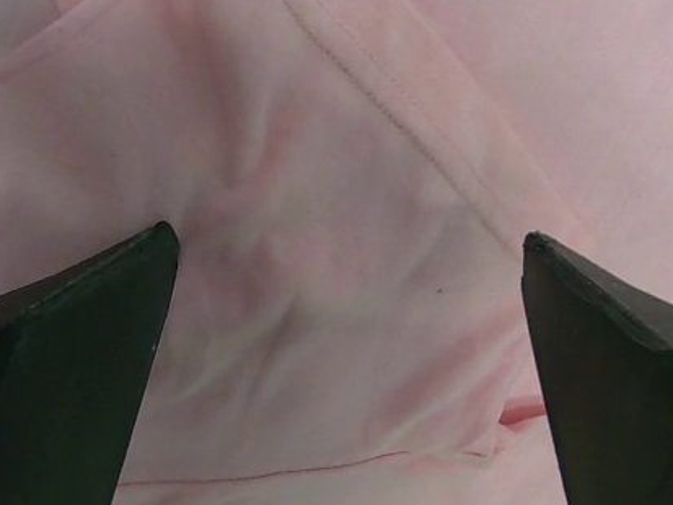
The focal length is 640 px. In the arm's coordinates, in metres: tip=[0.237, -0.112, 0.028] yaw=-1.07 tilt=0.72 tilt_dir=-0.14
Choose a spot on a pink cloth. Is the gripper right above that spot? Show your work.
Pink cloth: at (424, 21)
Spot straight below the gripper: (312, 216)
Gap right in the image ≈ 0.032 m
Gap up in the image ≈ 0.048 m
Image right, in the arm's axes = (cos(yaw), sin(yaw)) = (cos(-1.07), sin(-1.07)) = (0.480, -0.877)
Image up, in the arm's axes = (-sin(yaw), cos(yaw)) = (0.877, 0.480)
Move = gap right · image right + gap up · image up = 0.032 · (0.480, -0.877) + 0.048 · (0.877, 0.480) = (0.057, -0.005) m
New position = tip + move = (0.237, -0.112) + (0.057, -0.005) = (0.294, -0.117) m
Length of the move = √(0.057² + (-0.005)²) = 0.057 m
Lined up (within 0.02 m)? 0.057 ≥ 0.02, so no
